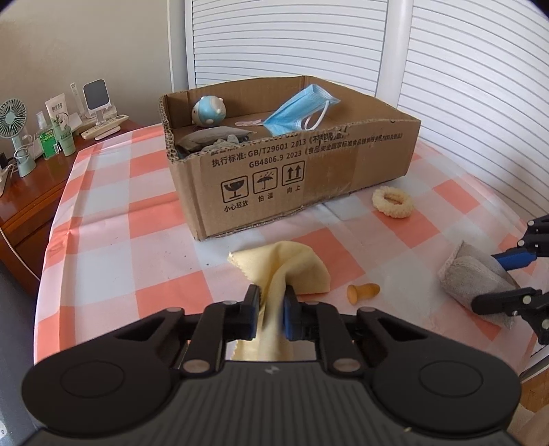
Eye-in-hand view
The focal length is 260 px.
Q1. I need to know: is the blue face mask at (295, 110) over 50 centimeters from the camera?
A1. no

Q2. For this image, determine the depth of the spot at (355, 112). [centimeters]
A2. The depth is 31.7 centimeters.

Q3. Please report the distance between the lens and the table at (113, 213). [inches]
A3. Depth: 8.8 inches.

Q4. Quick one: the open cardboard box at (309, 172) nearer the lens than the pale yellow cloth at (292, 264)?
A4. no

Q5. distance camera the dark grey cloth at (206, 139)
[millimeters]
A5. About 256 millimeters from the camera.

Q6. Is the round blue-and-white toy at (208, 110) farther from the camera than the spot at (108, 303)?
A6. yes

